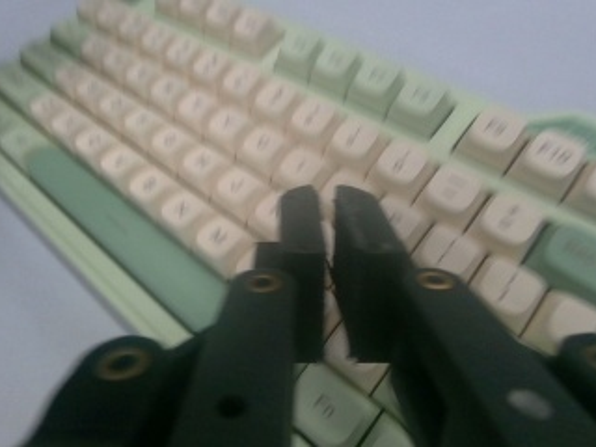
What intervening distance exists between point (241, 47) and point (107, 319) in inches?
5.06

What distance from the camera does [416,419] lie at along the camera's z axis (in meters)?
0.068

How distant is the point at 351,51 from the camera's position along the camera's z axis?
0.159m

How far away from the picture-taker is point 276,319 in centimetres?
6.4

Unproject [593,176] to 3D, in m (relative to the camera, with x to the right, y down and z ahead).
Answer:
(0.087, -0.014, 0.119)

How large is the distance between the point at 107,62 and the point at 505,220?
0.183 metres

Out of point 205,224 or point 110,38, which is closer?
point 205,224

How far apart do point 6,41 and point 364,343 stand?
0.313 metres

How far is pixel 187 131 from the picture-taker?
0.162 meters

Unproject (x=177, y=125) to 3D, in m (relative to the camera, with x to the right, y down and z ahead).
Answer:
(-0.049, -0.040, 0.164)

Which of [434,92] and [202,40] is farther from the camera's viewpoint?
[202,40]

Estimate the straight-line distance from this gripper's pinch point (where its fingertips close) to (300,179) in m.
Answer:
0.036

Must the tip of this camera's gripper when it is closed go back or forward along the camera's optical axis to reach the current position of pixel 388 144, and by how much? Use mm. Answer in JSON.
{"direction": "forward", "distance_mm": 29}

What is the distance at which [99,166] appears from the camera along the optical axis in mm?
158

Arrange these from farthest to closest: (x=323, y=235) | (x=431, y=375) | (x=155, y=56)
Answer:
(x=155, y=56) → (x=323, y=235) → (x=431, y=375)

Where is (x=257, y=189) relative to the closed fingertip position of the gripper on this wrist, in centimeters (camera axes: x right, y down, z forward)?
(-2.2, -1.9, 3.0)

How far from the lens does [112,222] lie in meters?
0.144

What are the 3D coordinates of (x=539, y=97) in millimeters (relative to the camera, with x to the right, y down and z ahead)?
(113, -59, 189)

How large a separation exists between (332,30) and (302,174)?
0.132 meters

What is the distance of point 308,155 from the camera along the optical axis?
0.145 meters

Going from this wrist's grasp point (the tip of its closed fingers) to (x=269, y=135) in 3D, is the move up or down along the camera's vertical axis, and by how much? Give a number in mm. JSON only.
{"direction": "up", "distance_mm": 40}

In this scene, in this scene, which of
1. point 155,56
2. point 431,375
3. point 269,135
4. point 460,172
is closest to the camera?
point 431,375

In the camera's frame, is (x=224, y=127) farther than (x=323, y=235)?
Yes

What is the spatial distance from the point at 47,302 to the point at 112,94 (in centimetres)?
9.3

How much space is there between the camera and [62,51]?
0.675 feet

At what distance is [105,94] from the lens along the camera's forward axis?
0.179 m

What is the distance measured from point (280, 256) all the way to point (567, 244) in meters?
0.086
